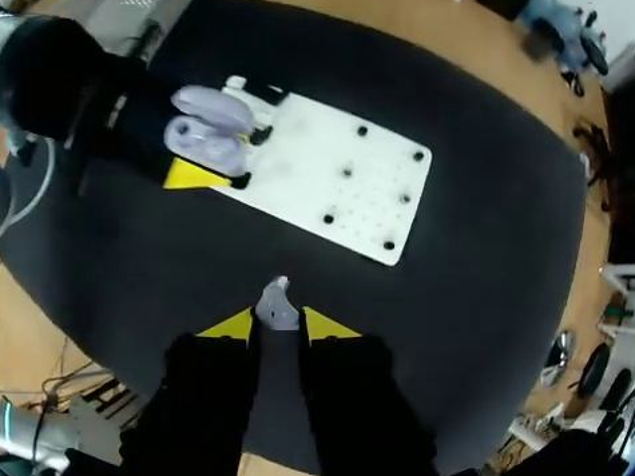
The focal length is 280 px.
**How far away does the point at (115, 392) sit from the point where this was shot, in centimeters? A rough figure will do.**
85 cm.

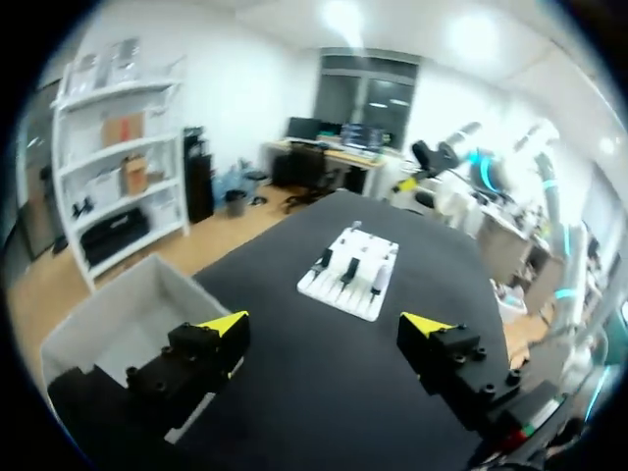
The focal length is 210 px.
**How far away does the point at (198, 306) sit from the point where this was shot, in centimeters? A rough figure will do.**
24 cm.

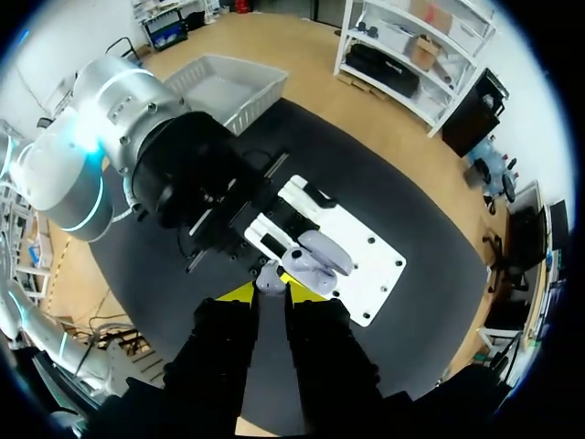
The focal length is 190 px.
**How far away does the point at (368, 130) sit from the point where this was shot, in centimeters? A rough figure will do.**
132 cm.

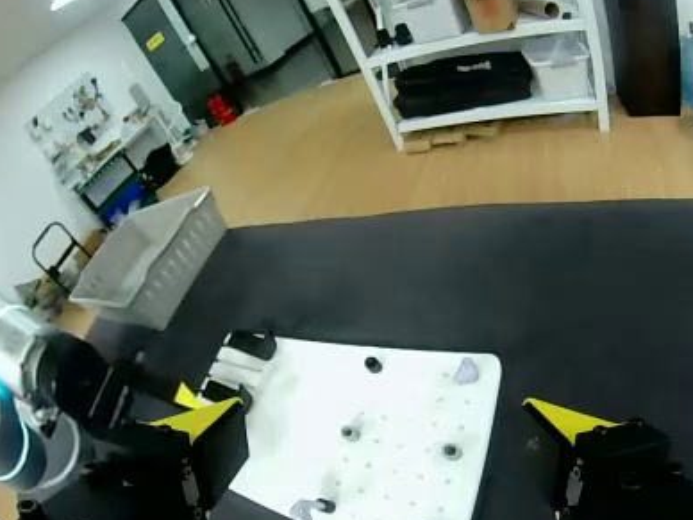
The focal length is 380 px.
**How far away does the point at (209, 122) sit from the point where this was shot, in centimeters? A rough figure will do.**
441 cm.

